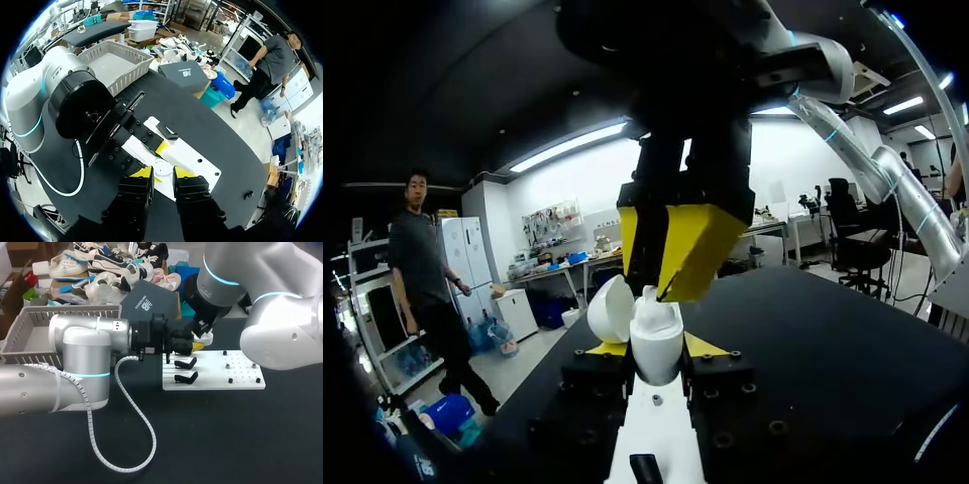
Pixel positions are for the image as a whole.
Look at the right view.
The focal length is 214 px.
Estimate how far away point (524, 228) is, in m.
3.21
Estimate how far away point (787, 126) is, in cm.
271.3
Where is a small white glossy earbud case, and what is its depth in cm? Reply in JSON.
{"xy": [656, 342], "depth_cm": 8.1}
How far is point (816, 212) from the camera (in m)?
2.35
